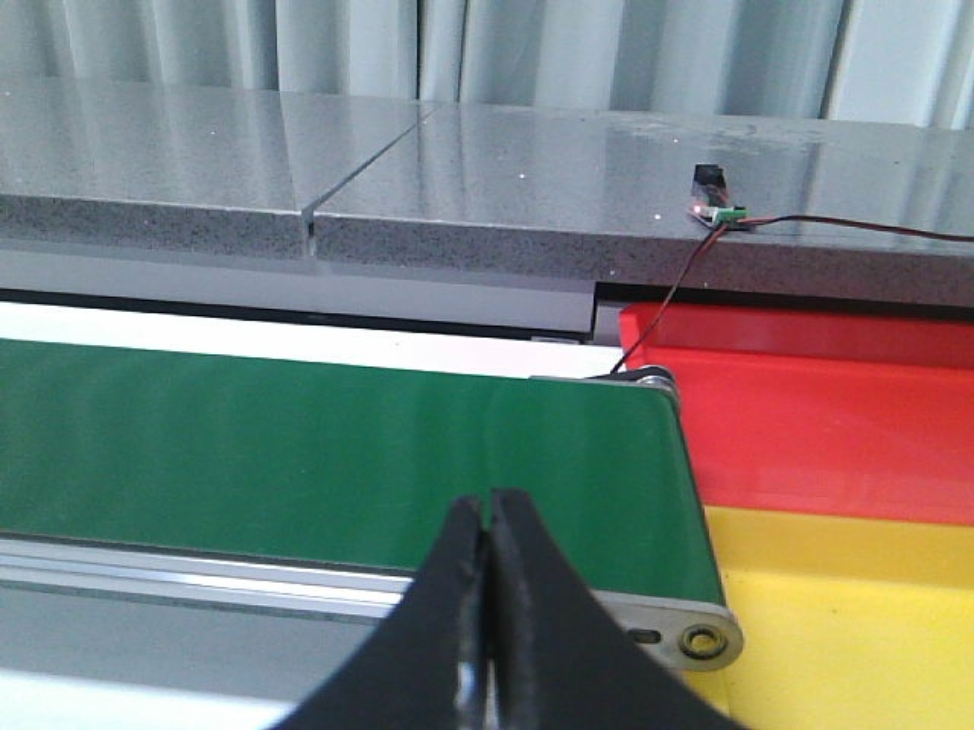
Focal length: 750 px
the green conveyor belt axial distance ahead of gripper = 19.3 cm
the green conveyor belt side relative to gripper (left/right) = left
